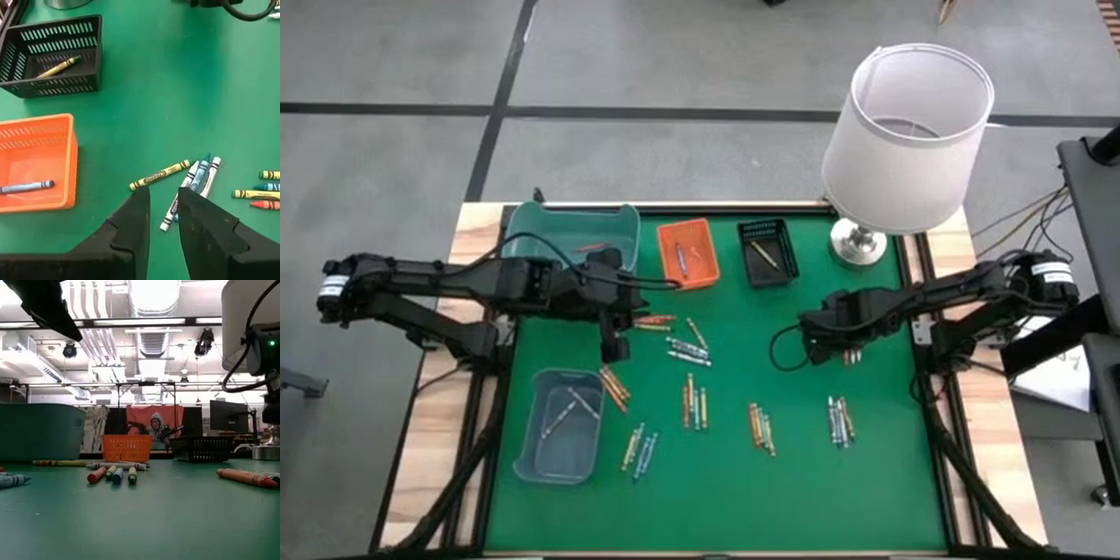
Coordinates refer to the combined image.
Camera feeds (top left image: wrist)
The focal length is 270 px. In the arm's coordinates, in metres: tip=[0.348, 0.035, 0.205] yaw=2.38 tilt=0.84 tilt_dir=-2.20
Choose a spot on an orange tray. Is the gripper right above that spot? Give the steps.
Orange tray: pixel (8, 166)
Spot straight below the gripper: (179, 256)
Error right in the picture: about -0.226 m
Error up in the picture: about 0.121 m
Picture right, in the arm's axes = (cos(yaw), sin(yaw)) = (cos(2.38), sin(2.38)) = (-0.724, 0.690)
Picture up, in the arm's axes = (-sin(yaw), cos(yaw)) = (-0.690, -0.724)
Move = error right * picture right + error up * picture up = -0.226 * (-0.724, 0.690) + 0.121 * (-0.690, -0.724) = (0.080, -0.244) m
Goal = tip + move = (0.348, 0.035) + (0.080, -0.244) = (0.428, -0.209) m
Distance to move = sqrt(0.080^2 + (-0.244)^2) = 0.257 m
Lined up (within 0.02 m)? 0.257 >= 0.02, so no
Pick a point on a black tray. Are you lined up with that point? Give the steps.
Black tray: pixel (51, 54)
Spot straight below the gripper: (179, 256)
Error right in the picture: about -0.187 m
Error up in the picture: about 0.316 m
Picture right, in the arm's axes = (cos(yaw), sin(yaw)) = (cos(2.38), sin(2.38)) = (-0.724, 0.690)
Picture up, in the arm's axes = (-sin(yaw), cos(yaw)) = (-0.690, -0.724)
Move = error right * picture right + error up * picture up = -0.187 * (-0.724, 0.690) + 0.316 * (-0.690, -0.724) = (-0.083, -0.358) m
Goal = tip + move = (0.348, 0.035) + (-0.083, -0.358) = (0.265, -0.323) m
Distance to move = sqrt((-0.083)^2 + (-0.358)^2) = 0.367 m
Lined up (within 0.02 m)? 0.367 >= 0.02, so no
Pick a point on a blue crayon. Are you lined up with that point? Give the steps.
Blue crayon: pixel (21, 188)
Spot straight below the gripper: (179, 256)
Error right in the picture: about -0.194 m
Error up in the picture: about 0.085 m
Picture right, in the arm's axes = (cos(yaw), sin(yaw)) = (cos(2.38), sin(2.38)) = (-0.724, 0.690)
Picture up, in the arm's axes = (-sin(yaw), cos(yaw)) = (-0.690, -0.724)
Move = error right * picture right + error up * picture up = -0.194 * (-0.724, 0.690) + 0.085 * (-0.690, -0.724) = (0.082, -0.195) m
Goal = tip + move = (0.348, 0.035) + (0.082, -0.195) = (0.430, -0.160) m
Distance to move = sqrt(0.082^2 + (-0.195)^2) = 0.212 m
Lined up (within 0.02 m)? 0.212 >= 0.02, so no
